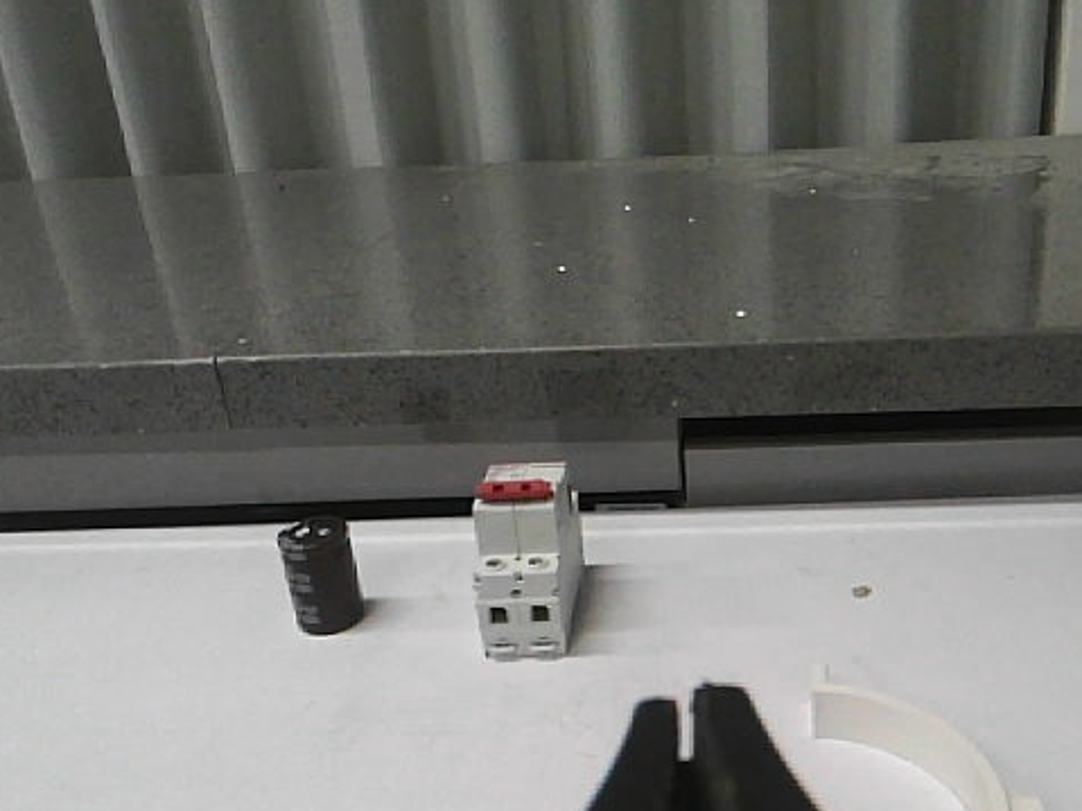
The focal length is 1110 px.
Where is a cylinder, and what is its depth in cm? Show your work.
Pixel: (315, 547)
Opposite edges: (308, 518), (334, 633)
Span in pixels = sqrt((334 - 308)^2 + (633 - 518)^2) = 118 px
Real span: about 5.3 cm
Distance from the camera = focal length * real span / span in pixels = 1110 * 5.3 / 118 = 49.9 cm
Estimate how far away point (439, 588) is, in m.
0.533
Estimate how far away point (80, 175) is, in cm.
112.9
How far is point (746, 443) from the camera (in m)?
0.581
